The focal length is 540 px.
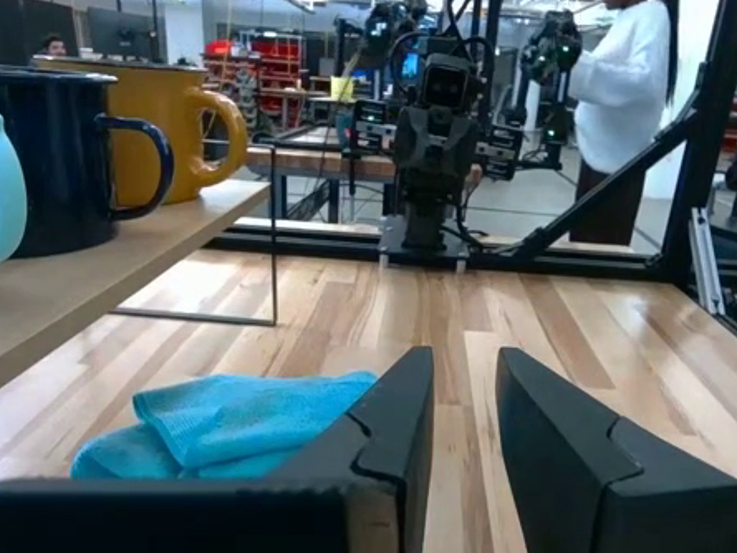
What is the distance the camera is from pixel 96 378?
1.510 ft

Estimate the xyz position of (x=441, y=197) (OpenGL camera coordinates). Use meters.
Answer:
(0.103, 0.109, -0.743)

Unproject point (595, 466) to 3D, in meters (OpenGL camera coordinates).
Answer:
(0.026, -0.022, -0.060)

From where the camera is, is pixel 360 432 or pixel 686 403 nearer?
pixel 360 432

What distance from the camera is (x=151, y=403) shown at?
1.261ft

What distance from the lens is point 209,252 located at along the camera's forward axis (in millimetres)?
769

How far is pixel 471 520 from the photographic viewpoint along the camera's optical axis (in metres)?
0.321

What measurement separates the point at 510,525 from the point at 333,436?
0.293m

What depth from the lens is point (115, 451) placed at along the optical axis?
1.122 ft

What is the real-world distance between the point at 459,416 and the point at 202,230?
0.236 m

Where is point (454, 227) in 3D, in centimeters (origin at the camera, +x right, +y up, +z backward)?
(13.4, 7.5, -81.9)

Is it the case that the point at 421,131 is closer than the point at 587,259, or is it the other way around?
the point at 421,131

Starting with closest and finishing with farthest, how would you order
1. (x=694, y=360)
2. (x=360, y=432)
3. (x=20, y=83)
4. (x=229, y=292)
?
1. (x=360, y=432)
2. (x=20, y=83)
3. (x=694, y=360)
4. (x=229, y=292)

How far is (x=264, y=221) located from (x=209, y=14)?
515.8 cm

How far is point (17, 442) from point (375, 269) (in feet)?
1.491

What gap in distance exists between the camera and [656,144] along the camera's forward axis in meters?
0.674

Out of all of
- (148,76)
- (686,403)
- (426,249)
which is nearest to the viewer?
(148,76)

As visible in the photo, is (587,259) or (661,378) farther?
(587,259)

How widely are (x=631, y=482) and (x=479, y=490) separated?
0.315m

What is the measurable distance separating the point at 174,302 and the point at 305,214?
1.643 meters

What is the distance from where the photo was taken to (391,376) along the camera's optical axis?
0.298ft

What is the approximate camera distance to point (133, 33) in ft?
17.613

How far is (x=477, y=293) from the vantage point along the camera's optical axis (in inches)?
26.48
